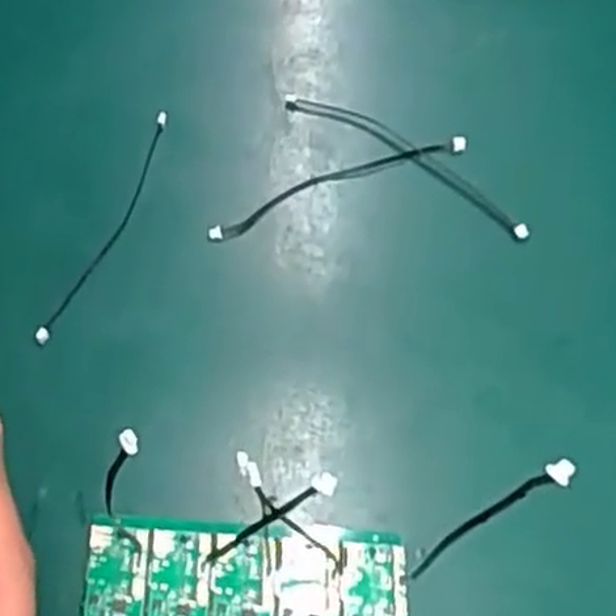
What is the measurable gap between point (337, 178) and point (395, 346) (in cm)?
8.5

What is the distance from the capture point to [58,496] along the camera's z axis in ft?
1.224

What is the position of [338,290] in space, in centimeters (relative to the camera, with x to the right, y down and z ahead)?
(1.2, -0.8, 42.4)

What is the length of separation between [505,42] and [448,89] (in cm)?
4.4

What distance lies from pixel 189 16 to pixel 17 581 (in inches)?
12.12

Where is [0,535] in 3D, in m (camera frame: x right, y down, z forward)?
(-0.092, 0.068, 0.268)

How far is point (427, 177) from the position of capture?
1.474 feet

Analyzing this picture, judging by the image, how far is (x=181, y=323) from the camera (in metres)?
0.406

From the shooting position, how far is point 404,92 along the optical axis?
46.1 centimetres

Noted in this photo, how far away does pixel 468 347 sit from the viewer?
418 mm

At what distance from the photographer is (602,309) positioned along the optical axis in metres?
0.430

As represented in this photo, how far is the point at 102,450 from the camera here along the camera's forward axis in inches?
14.96

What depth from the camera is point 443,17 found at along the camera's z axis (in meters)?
0.486

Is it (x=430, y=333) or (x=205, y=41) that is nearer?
(x=430, y=333)

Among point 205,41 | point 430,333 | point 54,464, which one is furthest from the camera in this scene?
point 205,41

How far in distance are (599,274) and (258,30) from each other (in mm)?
198

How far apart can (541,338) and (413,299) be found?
5.5 cm

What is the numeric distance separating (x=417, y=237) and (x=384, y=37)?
111 millimetres

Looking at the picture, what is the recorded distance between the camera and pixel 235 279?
41.9cm

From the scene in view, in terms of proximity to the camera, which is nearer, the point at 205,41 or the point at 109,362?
the point at 109,362

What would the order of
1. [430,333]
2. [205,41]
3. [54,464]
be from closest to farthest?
[54,464] → [430,333] → [205,41]

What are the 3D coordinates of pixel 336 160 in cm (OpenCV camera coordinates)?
(1.1, -6.9, 44.5)
